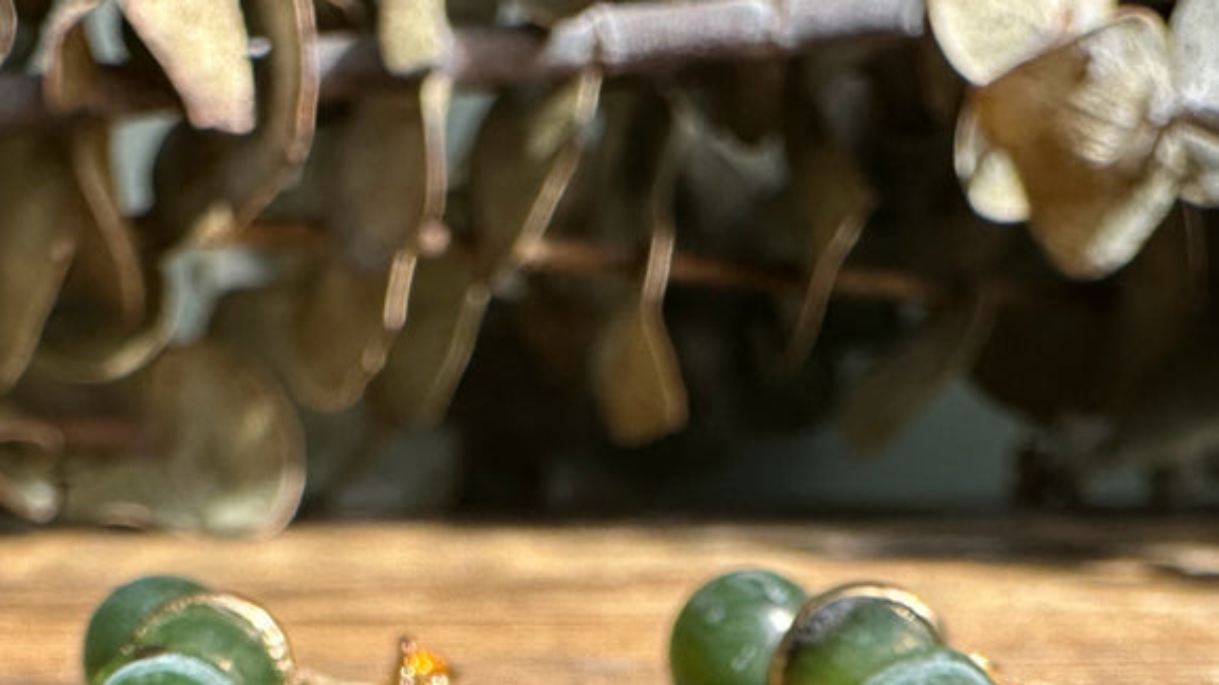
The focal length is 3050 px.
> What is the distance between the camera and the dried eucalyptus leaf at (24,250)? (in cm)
14.8 cm
